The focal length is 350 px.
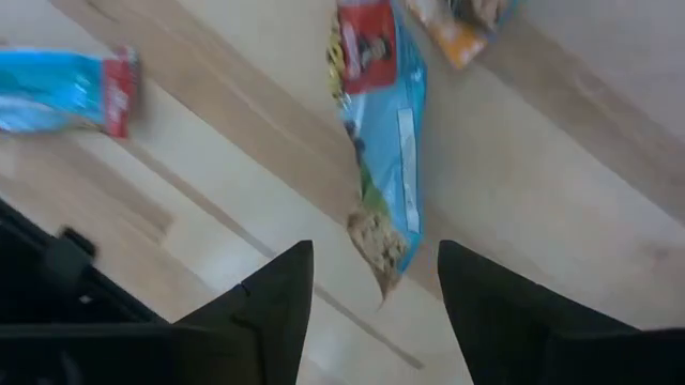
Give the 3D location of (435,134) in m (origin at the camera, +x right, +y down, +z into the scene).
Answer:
(0.036, -0.024, 0.138)

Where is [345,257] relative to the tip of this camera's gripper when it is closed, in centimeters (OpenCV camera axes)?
(-1.0, 1.2, 6.3)

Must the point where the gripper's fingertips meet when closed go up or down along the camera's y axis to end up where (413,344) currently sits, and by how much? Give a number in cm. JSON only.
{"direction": "down", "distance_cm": 6.0}

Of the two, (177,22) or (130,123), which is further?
(130,123)

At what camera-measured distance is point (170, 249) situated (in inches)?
7.93

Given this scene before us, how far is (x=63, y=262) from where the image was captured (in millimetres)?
220

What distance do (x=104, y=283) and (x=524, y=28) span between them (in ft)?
0.883

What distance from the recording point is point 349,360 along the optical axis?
0.650 ft

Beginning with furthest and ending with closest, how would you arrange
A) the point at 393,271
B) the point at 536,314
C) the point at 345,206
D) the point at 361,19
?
the point at 345,206
the point at 393,271
the point at 361,19
the point at 536,314

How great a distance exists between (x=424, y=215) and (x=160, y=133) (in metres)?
0.134

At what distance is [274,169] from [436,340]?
11.8 cm

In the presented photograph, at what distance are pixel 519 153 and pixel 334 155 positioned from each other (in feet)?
0.243

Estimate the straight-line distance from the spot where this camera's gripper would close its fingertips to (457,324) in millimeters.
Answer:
31

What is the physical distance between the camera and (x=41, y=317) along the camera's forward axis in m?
0.245

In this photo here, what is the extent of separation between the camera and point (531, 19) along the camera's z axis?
11.6 cm

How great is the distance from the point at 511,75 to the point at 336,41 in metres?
0.063

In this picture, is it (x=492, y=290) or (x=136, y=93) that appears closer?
(x=492, y=290)

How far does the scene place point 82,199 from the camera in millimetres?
205

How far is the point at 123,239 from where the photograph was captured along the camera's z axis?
20.9 centimetres

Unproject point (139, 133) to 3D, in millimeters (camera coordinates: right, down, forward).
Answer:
(-103, -31, 176)

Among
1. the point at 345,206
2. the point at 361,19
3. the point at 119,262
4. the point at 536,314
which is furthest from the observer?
the point at 119,262

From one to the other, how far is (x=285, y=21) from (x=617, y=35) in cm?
11.5

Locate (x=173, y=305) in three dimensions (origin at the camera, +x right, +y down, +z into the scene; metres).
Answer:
(-0.108, 0.070, 0.220)

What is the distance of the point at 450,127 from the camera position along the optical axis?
136mm

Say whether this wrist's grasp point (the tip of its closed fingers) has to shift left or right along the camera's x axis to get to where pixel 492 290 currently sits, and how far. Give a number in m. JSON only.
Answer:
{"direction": "right", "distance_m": 0.021}

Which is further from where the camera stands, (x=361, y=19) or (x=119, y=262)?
(x=119, y=262)

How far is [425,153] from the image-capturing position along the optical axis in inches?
5.59
